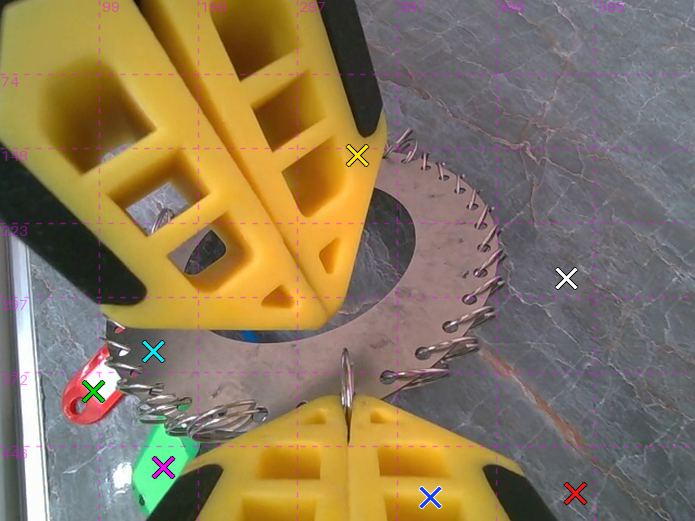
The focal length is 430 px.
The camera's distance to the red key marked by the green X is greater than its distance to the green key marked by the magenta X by 2.3 cm.
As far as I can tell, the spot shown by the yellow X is 7.1 cm from the camera.
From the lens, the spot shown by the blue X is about 5.8 cm away.
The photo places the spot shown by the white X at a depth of 18.0 cm.
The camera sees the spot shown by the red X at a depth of 14.9 cm.
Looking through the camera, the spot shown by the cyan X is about 12.4 cm away.
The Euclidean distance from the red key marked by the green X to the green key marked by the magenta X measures 4.9 cm.
